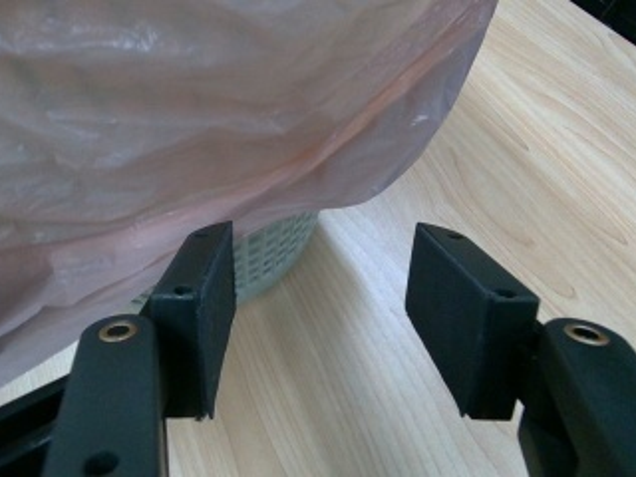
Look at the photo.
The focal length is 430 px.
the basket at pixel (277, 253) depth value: 256 mm
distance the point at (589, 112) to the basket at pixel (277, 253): 321 mm
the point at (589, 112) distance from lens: 399 mm
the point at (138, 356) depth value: 60 mm
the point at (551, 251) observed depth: 316 mm
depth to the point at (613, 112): 401 mm
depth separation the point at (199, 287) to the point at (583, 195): 273 mm
